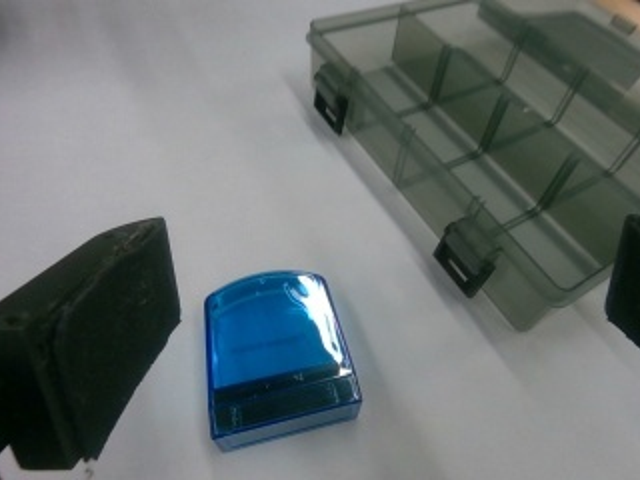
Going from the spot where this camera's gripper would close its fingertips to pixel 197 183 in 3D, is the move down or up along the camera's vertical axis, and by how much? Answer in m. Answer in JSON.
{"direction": "up", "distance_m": 0.035}

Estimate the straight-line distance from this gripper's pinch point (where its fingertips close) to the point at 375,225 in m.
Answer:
0.104

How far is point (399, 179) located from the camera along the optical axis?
0.219 metres

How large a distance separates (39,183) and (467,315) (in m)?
0.214

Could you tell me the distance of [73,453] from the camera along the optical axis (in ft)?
0.211

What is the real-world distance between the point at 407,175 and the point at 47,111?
8.04 inches

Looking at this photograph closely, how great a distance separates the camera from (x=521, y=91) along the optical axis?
0.279m

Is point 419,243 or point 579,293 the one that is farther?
point 419,243

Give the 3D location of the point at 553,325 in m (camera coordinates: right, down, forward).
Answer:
(0.104, 0.038, 0.185)

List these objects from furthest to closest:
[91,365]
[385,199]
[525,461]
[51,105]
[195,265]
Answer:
[51,105] > [385,199] > [195,265] > [525,461] > [91,365]

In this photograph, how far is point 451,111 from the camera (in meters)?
0.259

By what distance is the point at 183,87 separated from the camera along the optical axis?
0.895 feet

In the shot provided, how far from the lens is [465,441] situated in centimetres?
15.6

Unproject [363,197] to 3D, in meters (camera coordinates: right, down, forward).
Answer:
(0.023, -0.022, 0.225)

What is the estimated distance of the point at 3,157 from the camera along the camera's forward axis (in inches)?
9.22

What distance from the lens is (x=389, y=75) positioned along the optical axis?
28.5cm

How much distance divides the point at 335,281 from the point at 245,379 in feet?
0.201

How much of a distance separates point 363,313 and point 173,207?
4.16 inches

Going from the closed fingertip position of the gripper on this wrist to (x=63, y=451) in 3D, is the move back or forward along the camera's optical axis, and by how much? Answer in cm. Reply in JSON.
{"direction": "back", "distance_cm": 4.9}

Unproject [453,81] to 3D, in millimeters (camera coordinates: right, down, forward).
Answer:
(79, -94, 250)

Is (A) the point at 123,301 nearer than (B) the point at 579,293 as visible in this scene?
Yes

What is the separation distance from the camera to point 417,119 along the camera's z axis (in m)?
0.262

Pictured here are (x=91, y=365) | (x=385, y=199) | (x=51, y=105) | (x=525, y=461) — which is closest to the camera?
(x=91, y=365)

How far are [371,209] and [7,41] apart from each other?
263 mm

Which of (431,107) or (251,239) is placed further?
(431,107)

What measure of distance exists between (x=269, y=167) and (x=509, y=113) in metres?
0.130

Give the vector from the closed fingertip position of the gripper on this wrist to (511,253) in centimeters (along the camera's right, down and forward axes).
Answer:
(5.4, -0.1, 4.9)
